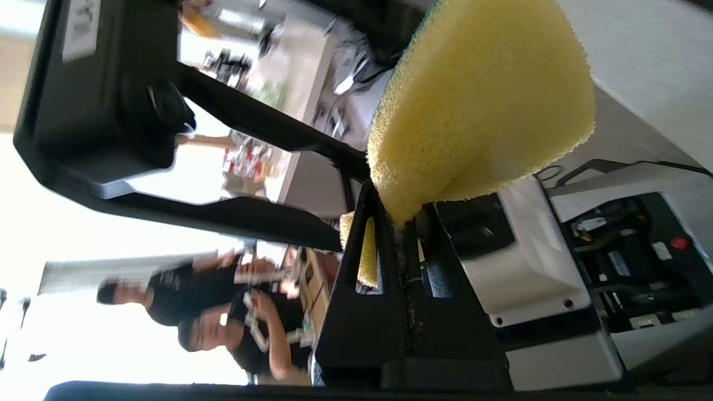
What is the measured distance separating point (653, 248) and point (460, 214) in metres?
0.921

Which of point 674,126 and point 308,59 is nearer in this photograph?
point 674,126

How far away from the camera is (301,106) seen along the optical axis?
1.488 metres

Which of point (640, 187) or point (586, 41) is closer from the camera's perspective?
point (586, 41)

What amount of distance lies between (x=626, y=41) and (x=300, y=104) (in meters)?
1.237

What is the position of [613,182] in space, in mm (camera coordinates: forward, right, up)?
(1006, 722, 58)

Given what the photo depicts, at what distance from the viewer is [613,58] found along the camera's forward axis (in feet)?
1.343

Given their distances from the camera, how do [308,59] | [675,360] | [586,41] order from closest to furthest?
[586,41] < [675,360] < [308,59]

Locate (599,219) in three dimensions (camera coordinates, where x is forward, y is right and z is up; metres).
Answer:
(1.031, 0.699, -0.049)

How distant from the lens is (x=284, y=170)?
1.655m

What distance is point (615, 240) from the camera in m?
0.994

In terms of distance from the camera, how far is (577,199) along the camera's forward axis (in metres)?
1.078

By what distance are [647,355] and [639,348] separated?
0.067 feet

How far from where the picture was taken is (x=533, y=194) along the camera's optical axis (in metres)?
0.457

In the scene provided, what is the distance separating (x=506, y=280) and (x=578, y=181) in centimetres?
96.4

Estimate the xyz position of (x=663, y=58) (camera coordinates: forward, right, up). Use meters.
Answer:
(0.368, 0.316, 0.149)

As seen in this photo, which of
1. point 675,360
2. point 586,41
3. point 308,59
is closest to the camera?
point 586,41

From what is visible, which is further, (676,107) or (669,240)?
(669,240)

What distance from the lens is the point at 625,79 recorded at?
0.398 m

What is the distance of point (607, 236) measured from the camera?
100.9cm

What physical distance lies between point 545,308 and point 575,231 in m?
0.851

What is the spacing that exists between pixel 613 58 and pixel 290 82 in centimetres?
137.4

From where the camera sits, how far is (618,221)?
3.259ft
